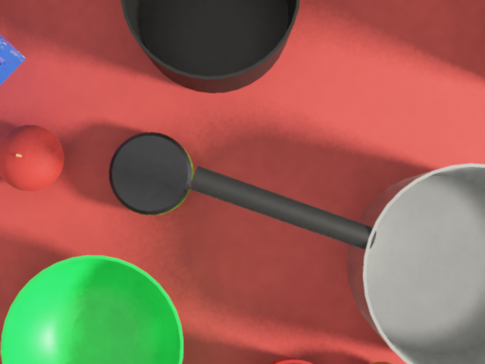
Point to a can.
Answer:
(151, 174)

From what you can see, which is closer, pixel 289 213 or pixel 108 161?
pixel 289 213

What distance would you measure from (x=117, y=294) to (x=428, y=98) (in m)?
0.39

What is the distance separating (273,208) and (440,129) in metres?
0.24

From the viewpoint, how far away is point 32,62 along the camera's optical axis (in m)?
0.76

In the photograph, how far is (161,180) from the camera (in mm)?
716

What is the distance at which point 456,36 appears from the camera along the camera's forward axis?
75.8 centimetres

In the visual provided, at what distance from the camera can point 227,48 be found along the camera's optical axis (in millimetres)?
752

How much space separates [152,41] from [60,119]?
12.9 centimetres

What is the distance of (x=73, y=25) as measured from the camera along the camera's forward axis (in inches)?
29.79

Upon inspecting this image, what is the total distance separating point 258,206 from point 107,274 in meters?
0.20

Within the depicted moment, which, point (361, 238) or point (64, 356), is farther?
point (64, 356)

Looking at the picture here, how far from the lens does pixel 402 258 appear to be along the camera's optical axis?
2.443 feet

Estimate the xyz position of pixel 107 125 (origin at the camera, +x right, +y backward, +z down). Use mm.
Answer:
(-144, -753, -60)

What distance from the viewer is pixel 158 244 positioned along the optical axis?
74.8 cm

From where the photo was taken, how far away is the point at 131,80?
755 millimetres

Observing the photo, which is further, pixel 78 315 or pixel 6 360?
pixel 78 315

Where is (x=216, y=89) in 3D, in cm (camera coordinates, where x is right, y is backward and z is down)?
(-2.7, -73.0, -9.5)
